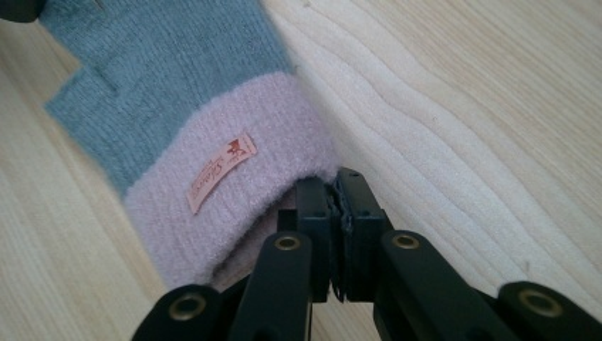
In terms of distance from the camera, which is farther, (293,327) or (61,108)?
(61,108)

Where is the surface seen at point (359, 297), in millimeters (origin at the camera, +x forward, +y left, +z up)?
(77, -15, -32)

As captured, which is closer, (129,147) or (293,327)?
(293,327)

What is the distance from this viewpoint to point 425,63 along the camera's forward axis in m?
0.16

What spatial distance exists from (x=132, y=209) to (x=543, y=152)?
0.19 metres

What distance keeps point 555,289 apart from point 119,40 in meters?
0.24

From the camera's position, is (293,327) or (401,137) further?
(401,137)

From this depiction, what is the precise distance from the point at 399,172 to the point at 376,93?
4.2 cm

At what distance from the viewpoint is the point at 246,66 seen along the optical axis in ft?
0.50

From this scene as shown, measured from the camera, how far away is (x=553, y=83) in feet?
0.49

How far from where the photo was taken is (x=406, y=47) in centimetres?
15.9

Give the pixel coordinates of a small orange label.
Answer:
[220,171]

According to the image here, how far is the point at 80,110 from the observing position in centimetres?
15.7

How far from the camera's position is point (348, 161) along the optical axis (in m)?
0.15

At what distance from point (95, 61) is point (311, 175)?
141mm

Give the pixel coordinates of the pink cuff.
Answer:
(234,213)

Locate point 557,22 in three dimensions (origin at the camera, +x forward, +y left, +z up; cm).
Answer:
(15.8, -13.2, 7.6)

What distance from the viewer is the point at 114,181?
0.473 feet

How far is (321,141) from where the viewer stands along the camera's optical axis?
118mm
